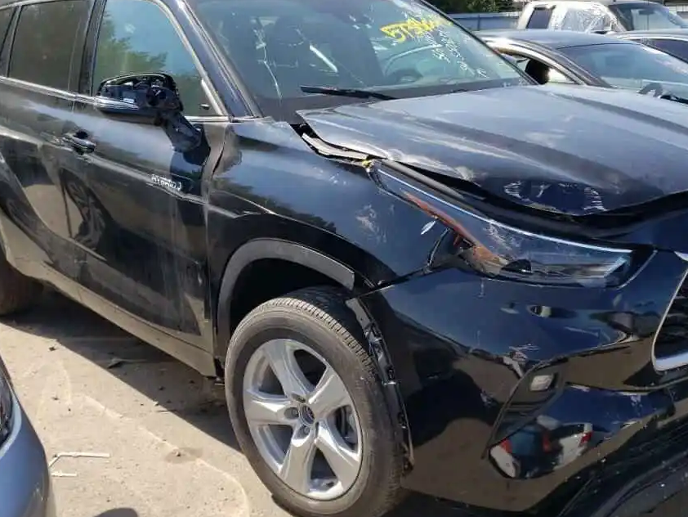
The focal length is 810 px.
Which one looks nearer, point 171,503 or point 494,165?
point 494,165

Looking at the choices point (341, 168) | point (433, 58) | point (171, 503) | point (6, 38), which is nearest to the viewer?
point (341, 168)

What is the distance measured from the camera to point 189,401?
390cm

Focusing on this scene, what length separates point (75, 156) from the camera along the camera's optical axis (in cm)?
366

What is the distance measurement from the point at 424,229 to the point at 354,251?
24 cm

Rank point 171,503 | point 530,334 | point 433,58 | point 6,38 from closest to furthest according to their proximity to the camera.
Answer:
point 530,334, point 171,503, point 433,58, point 6,38

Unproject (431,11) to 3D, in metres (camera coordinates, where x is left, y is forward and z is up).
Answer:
(-0.46, 4.18, 1.28)

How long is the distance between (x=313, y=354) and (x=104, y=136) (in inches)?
58.2

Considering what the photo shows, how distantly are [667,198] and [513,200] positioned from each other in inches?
18.4

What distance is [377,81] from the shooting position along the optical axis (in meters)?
3.33

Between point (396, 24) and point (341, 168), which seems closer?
point (341, 168)

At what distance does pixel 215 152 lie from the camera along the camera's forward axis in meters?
2.98

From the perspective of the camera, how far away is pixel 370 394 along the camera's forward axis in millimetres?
2393

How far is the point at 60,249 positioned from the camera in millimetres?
3925

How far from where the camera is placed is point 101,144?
11.5 ft

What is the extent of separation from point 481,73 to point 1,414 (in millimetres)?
2535

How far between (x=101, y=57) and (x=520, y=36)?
364cm

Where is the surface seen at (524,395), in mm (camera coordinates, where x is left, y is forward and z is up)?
(-475, 2130, -361)

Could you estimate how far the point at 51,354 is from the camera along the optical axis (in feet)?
14.7

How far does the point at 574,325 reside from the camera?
2.12 metres

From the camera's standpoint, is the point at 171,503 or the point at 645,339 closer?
the point at 645,339

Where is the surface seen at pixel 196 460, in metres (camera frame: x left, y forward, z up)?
(0.60, 3.38, -0.82)

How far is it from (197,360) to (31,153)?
1491 millimetres
